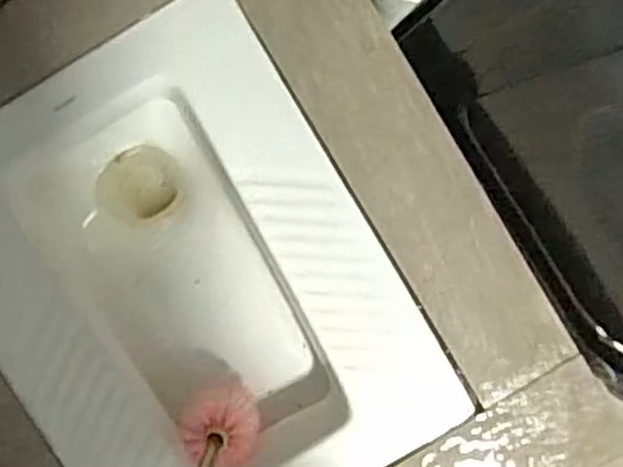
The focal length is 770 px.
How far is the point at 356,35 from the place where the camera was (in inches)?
34.65

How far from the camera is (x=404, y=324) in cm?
91.2

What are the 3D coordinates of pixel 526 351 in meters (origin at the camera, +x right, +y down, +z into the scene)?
(0.250, 0.138, 0.930)

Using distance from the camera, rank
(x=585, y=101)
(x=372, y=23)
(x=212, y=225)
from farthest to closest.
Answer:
(x=212, y=225) > (x=372, y=23) > (x=585, y=101)

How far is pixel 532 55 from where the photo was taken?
2.659 ft

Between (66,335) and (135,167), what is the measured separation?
0.296m

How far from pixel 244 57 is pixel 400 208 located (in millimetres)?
249

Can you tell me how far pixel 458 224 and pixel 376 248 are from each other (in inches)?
3.88

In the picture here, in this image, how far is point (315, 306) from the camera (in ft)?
2.986

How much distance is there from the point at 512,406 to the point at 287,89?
457 mm

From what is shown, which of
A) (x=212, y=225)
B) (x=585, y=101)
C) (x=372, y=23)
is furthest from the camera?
(x=212, y=225)

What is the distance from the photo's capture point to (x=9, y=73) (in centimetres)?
88.2

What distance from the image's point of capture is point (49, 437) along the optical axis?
2.951 feet

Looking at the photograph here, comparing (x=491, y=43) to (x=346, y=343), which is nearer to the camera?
(x=491, y=43)

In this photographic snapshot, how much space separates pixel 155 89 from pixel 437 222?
14.18 inches

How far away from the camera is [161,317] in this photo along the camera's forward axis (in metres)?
1.012

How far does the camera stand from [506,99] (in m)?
0.865

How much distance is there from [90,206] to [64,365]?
0.749ft

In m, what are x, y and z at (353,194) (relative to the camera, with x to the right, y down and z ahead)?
(0.048, -0.045, 0.887)

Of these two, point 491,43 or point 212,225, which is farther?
point 212,225

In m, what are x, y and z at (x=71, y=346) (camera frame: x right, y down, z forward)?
(-0.287, 0.135, 0.905)

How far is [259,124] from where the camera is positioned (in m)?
0.878
